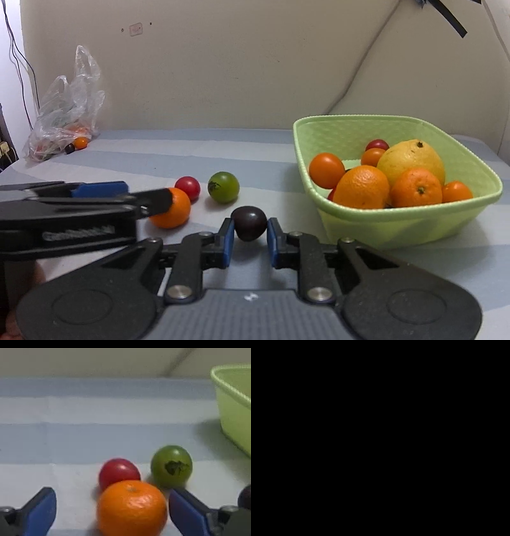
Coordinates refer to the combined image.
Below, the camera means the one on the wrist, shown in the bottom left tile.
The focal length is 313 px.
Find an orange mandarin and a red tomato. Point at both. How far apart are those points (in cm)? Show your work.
Orange mandarin: pixel (131, 513), depth ≈ 15.0 cm
Red tomato: pixel (118, 472), depth ≈ 18.8 cm
Offset in the image plane ≈ 1.6 cm
Depth offset = 18.8 − 15.0 = 3.8 cm
Straight-line distance = √(offset in the image plane² + depth offset²) = √(1.6² + 3.8²) = 4.1 cm
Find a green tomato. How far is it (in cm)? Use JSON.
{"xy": [171, 465], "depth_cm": 19.7}
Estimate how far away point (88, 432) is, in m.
0.265
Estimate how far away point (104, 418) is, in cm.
28.9
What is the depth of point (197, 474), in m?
0.224
